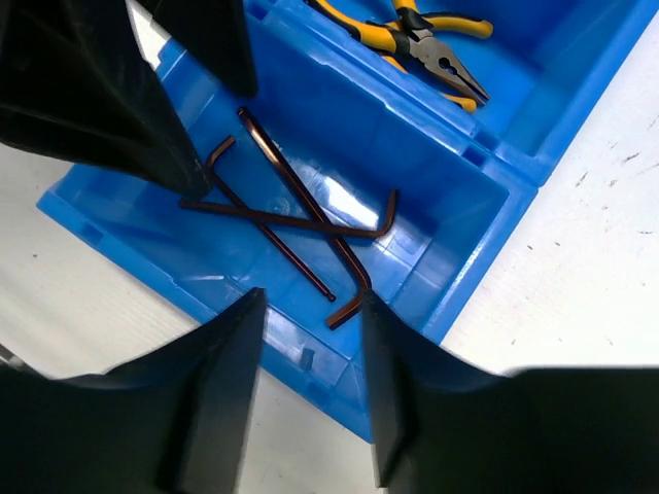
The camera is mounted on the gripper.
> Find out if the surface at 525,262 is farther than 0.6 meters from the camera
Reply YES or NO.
NO
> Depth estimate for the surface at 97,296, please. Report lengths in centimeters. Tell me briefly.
The surface at 97,296 appears at a camera distance of 30.4 centimeters.
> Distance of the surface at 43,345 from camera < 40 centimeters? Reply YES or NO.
YES
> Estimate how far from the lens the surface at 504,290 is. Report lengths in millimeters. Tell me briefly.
The estimated depth of the surface at 504,290 from the camera is 308 millimeters.
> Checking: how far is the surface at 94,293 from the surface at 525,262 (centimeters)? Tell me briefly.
Taking depth into account, the surface at 94,293 and the surface at 525,262 are 33.1 centimeters apart.
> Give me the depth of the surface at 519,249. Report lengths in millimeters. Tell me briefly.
Measured from the camera, the surface at 519,249 is 310 millimeters away.
